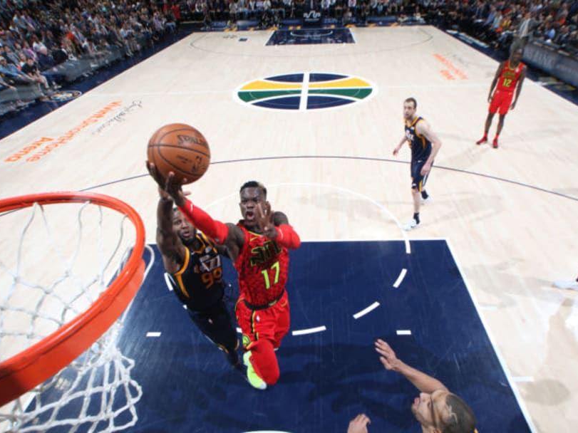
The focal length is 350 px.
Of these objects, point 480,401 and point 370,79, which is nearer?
point 480,401

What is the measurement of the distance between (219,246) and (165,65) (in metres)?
14.3

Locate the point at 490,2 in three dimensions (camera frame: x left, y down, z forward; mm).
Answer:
(-9875, -10463, 16492)

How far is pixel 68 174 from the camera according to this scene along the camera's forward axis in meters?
7.24

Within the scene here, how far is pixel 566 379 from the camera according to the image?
307cm

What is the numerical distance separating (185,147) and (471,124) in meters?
7.92

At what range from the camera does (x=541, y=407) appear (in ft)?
9.47

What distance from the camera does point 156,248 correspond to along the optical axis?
16.5 ft

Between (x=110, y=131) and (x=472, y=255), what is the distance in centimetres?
864

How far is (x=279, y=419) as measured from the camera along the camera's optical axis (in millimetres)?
3024

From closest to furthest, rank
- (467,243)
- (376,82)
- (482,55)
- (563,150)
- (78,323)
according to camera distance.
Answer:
(78,323), (467,243), (563,150), (376,82), (482,55)

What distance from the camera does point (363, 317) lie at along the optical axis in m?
3.80

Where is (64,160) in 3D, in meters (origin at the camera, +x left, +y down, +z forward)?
(4.68, -1.17, 7.83)

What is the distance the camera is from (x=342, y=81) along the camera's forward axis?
11.6 meters

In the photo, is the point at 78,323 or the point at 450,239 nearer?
the point at 78,323

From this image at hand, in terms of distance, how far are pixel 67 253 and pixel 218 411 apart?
3.40 metres

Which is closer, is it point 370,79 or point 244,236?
point 244,236

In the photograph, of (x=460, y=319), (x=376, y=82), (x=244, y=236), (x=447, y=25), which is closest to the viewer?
(x=244, y=236)

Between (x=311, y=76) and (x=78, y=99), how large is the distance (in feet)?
24.5

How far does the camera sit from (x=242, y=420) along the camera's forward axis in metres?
3.06

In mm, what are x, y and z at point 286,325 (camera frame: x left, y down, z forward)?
(14, 893, 2909)

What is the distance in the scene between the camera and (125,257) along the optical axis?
4.41m

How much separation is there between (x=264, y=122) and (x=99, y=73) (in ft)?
29.9
